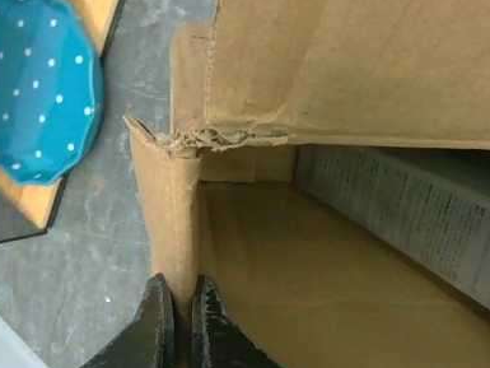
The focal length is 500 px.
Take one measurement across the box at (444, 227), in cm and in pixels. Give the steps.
Actual size ~ 4.9 cm
Opposite edges: (421, 265), (484, 166)
Size in pixels = sqrt((484 - 421)**2 + (265 - 166)**2) = 117 px
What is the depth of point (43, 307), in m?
0.611
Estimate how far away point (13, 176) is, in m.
0.533
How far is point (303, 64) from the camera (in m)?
0.088
